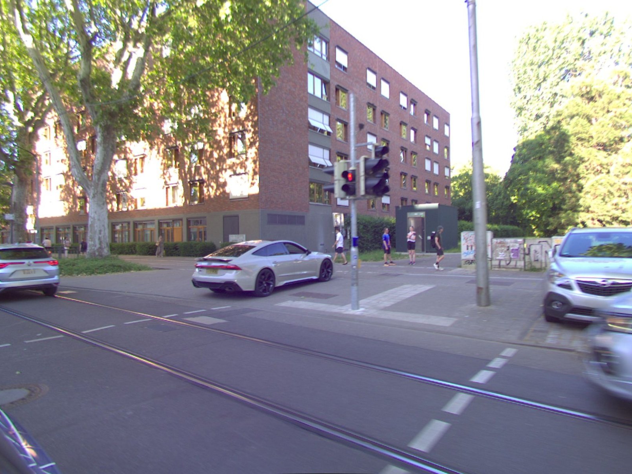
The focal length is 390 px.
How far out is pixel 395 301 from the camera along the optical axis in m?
9.20

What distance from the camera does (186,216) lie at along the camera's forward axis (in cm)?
3297

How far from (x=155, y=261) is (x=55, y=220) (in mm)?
27013

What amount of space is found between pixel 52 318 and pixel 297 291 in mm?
5817

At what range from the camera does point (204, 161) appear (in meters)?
31.7

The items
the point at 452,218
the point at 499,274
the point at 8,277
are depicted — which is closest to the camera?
the point at 8,277

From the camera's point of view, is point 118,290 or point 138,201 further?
point 138,201

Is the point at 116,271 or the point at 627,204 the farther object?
the point at 627,204

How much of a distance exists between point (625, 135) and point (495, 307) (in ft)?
104

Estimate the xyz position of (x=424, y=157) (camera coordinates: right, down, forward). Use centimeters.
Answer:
(1494, -1072, 5391)

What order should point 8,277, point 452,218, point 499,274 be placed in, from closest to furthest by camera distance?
point 8,277 < point 499,274 < point 452,218

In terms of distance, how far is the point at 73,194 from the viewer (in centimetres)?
4515

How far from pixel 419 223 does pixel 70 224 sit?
40615 mm

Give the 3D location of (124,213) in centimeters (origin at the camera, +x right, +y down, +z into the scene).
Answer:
(-1860, -225, 3885)

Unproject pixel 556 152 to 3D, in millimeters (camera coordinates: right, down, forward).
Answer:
(21011, -7192, 33831)

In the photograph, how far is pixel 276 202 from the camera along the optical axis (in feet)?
96.8

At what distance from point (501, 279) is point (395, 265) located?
5956 millimetres

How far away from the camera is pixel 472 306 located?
833cm

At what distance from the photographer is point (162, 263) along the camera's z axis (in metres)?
27.0

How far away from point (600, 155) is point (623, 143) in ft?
14.5

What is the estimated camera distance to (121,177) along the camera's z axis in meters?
39.0

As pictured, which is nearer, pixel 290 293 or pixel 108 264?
pixel 290 293

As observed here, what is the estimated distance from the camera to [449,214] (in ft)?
79.4
